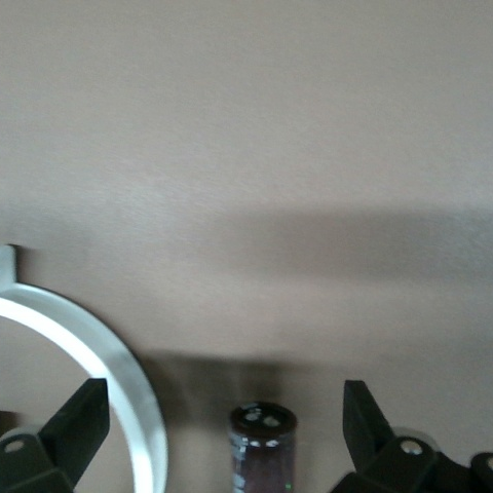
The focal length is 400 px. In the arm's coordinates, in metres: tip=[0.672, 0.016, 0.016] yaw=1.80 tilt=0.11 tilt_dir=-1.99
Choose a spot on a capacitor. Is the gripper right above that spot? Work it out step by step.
Capacitor: at (262, 426)
Spot straight below the gripper: (232, 384)
Offset right in the image: about 0.015 m
Offset up in the image: about -0.012 m
Image right, in the arm's axes = (cos(yaw), sin(yaw)) = (cos(1.80), sin(1.80)) = (-0.227, 0.974)
Image up, in the arm's axes = (-sin(yaw), cos(yaw)) = (-0.974, -0.227)
Move = offset right * image right + offset up * image up = 0.015 * (-0.227, 0.974) + (-0.012) * (-0.974, -0.227) = (0.008, 0.017) m
New position = tip + move = (0.672, 0.016) + (0.008, 0.017) = (0.680, 0.033) m
Length of the move = sqrt(0.008^2 + 0.017^2) = 0.019 m
Lined up (within 0.02 m)? 0.019 < 0.02, so yes
